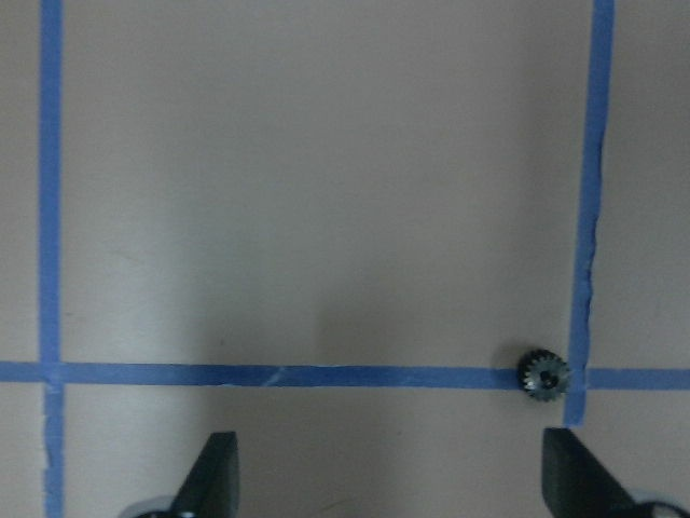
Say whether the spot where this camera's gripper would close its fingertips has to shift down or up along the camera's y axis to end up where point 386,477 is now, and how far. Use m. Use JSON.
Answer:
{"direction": "down", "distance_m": 0.044}

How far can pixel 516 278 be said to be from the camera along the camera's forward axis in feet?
0.744

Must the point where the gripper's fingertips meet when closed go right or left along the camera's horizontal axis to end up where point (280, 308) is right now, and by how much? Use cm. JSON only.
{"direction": "left", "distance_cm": 4.3}

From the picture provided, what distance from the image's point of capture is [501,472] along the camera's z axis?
9.18 inches

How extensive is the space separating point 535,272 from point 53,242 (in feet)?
0.721

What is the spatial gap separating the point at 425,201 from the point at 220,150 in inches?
3.72

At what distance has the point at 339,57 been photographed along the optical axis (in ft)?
0.724

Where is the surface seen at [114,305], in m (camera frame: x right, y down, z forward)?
(-0.107, 0.021, 0.229)

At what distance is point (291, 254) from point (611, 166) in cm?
14.9

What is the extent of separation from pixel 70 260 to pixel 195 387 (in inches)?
3.21

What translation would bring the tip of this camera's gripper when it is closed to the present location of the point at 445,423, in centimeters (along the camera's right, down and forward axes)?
(3.3, 1.8, 7.1)

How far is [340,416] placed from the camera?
0.232m

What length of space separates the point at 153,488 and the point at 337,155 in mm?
177

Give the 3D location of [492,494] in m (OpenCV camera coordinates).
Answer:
(0.068, 0.109, 0.234)

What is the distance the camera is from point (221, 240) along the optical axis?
0.744 feet

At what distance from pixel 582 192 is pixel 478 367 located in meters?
0.092

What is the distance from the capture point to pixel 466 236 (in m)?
0.226

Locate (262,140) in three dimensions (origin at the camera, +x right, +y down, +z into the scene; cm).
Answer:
(-3.8, -5.4, 22.4)

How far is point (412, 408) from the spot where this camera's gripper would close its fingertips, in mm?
74

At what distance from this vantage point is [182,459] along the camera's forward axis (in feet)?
0.768

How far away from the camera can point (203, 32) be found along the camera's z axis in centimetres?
22.1

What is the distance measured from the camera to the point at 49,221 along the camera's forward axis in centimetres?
22.7
